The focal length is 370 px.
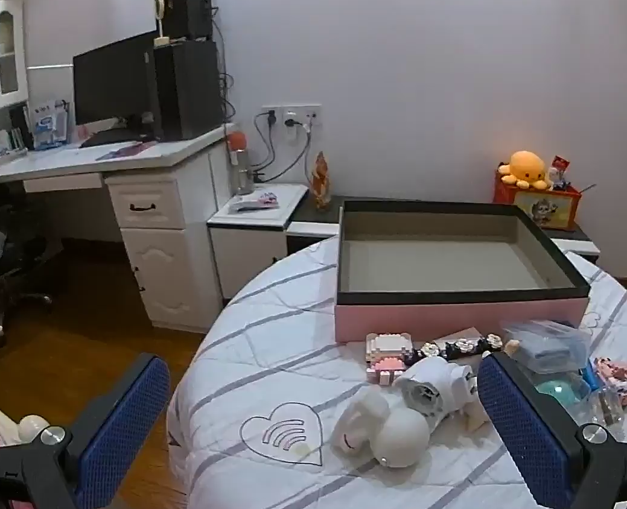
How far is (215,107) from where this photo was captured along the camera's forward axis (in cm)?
136.8

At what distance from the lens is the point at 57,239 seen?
2.116m

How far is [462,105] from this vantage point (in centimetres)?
128.9

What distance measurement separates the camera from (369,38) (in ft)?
4.072

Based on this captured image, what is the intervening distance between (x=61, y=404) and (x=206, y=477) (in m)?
1.240

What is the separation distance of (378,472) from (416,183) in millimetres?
1382

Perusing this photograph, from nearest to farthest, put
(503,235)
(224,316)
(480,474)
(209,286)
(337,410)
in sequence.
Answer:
(480,474)
(337,410)
(224,316)
(503,235)
(209,286)

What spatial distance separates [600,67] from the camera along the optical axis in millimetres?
1047

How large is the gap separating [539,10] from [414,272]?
1.346 metres

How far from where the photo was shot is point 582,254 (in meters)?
1.082

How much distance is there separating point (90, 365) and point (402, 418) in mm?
1428

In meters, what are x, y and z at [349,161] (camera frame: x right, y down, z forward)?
(0.146, -0.382, 1.501)

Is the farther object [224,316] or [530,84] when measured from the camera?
[530,84]

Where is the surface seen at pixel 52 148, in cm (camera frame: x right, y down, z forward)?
(-147.2, -59.1, 165.9)

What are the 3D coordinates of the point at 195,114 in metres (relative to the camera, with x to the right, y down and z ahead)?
(-0.434, -0.511, 1.253)

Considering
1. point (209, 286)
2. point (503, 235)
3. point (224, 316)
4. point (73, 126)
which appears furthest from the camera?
point (73, 126)

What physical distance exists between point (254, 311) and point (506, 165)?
1226 millimetres

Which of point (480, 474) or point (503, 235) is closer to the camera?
point (480, 474)

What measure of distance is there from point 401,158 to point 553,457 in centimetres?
148.5

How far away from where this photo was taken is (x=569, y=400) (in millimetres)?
242

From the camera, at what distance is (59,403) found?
41.61 inches

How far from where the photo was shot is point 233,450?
0.836ft

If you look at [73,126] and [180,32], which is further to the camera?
[73,126]
